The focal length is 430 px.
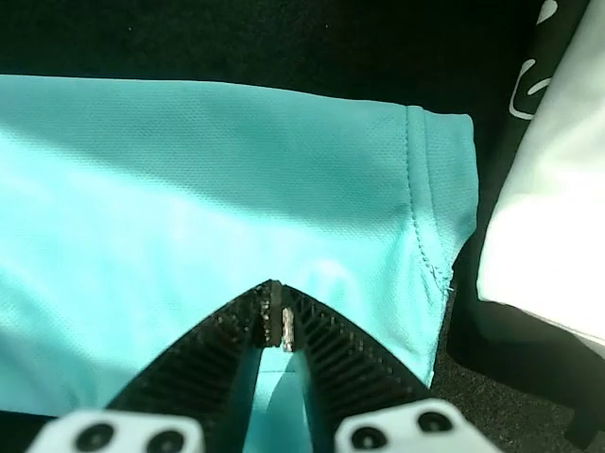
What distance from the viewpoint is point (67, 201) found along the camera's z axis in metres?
0.181

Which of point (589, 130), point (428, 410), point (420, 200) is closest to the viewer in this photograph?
point (428, 410)

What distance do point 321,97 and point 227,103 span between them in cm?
4.2

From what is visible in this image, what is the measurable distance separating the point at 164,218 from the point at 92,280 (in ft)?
0.133

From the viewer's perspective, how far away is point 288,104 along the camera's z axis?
18.9 cm

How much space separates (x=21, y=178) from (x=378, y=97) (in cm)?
16.1

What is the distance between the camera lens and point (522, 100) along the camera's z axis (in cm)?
18.8

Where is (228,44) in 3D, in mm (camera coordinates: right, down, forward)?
(-32, -81, 197)

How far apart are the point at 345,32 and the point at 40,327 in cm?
18.6

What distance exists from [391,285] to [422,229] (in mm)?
27

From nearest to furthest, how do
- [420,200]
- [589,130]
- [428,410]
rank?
[428,410] → [589,130] → [420,200]

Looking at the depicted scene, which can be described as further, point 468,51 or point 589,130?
point 468,51

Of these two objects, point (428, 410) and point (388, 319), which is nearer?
point (428, 410)

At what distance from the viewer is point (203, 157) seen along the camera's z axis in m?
0.182

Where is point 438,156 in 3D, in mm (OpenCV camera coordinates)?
(60, -28, 184)

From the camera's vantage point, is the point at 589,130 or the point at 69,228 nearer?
the point at 589,130

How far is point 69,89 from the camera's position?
7.50 inches

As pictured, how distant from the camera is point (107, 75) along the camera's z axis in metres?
0.195

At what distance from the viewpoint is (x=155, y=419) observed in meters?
0.076

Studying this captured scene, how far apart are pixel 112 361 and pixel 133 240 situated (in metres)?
0.052

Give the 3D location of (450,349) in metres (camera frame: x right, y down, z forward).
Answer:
(0.071, 0.060, 0.202)

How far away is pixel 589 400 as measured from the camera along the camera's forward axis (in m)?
0.204

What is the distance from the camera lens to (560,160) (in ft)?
0.475
